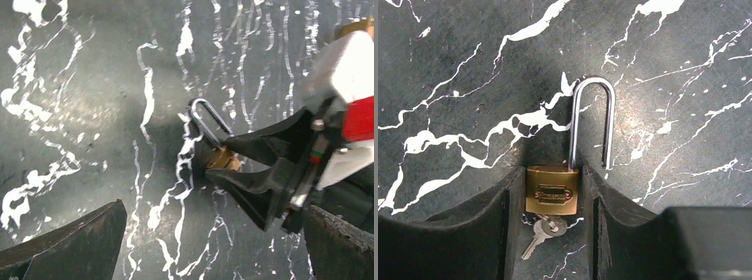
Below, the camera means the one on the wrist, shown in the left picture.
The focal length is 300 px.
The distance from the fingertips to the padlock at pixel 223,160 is one hundred fifty millimetres.
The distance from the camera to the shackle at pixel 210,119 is two hundred ninety-eight millimetres.
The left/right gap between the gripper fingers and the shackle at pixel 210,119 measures four millimetres to the left.
